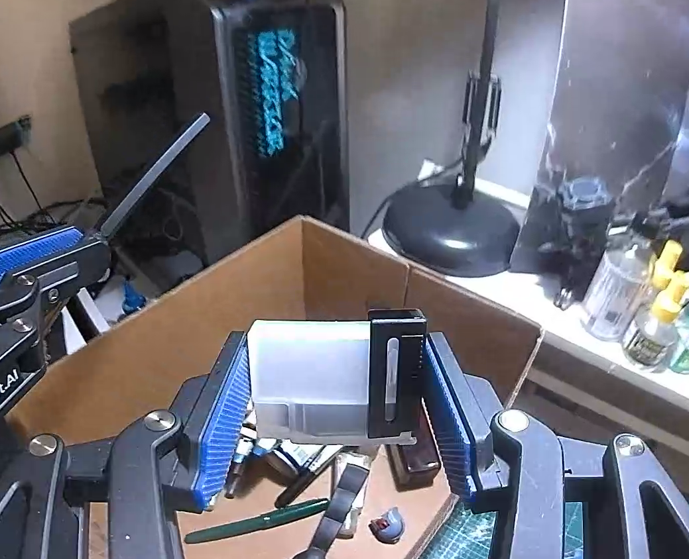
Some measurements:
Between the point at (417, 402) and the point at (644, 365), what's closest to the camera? the point at (417, 402)
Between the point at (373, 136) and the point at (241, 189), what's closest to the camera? the point at (241, 189)
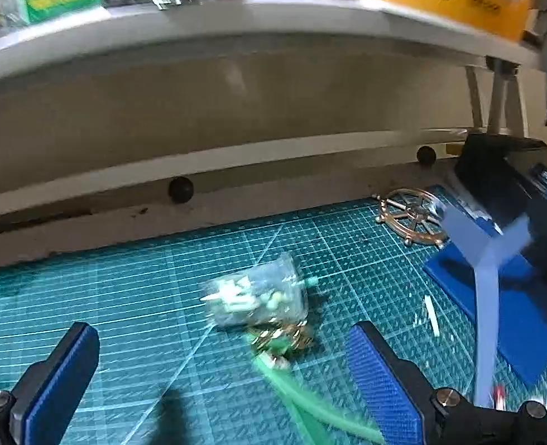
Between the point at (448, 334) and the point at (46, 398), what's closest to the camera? the point at (46, 398)
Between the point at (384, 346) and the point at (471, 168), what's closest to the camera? the point at (384, 346)
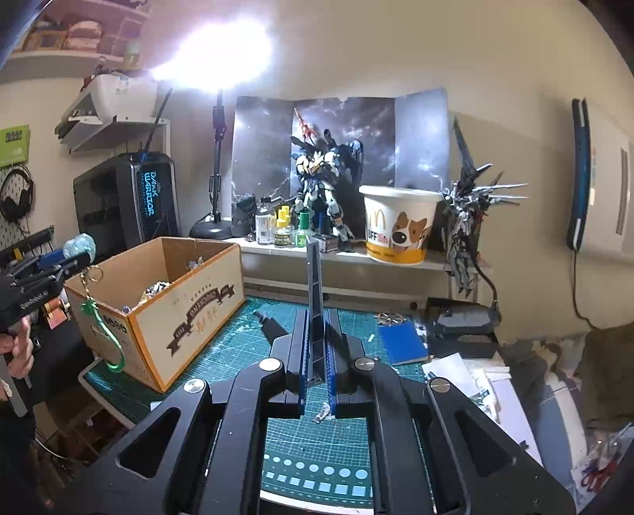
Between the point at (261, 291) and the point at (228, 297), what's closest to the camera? the point at (228, 297)
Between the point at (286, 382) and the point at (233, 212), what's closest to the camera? the point at (286, 382)
